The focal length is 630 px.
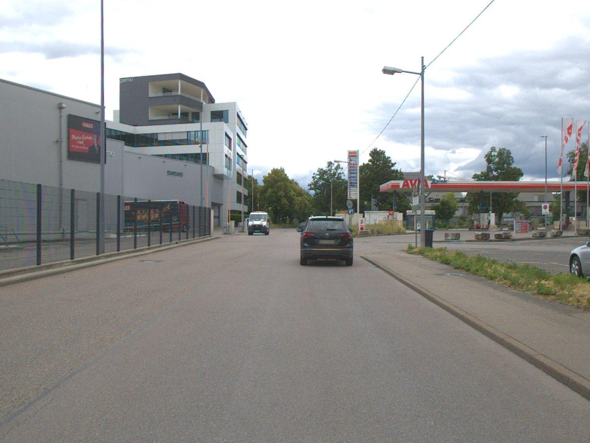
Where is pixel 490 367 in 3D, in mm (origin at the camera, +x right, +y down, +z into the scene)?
(2112, 1506, 6736)

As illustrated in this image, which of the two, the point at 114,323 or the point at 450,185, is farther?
the point at 450,185

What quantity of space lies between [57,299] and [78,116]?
119 ft

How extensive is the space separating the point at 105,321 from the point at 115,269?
9646 mm

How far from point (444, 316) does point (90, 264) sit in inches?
539

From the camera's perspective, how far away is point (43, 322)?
9.42 m

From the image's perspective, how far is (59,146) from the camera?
43.8 m

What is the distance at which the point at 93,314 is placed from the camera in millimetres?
10406

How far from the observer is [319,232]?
20.5m

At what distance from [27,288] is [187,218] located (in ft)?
83.8

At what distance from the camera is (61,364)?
22.4 ft

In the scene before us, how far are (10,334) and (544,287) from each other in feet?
31.1

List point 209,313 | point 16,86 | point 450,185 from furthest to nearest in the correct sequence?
point 450,185 → point 16,86 → point 209,313

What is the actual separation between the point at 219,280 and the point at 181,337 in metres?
7.60

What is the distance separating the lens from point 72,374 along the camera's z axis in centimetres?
640

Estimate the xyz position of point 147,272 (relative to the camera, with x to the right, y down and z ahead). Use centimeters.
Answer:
(-428, 141, 1845)

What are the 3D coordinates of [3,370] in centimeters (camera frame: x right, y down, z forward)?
(-297, 145, 654)

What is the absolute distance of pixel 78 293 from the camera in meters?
13.3

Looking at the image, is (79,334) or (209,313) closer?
(79,334)

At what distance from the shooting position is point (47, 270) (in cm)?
1732

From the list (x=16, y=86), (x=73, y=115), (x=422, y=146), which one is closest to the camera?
(x=422, y=146)

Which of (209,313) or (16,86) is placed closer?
(209,313)

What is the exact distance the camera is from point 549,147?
54192 mm
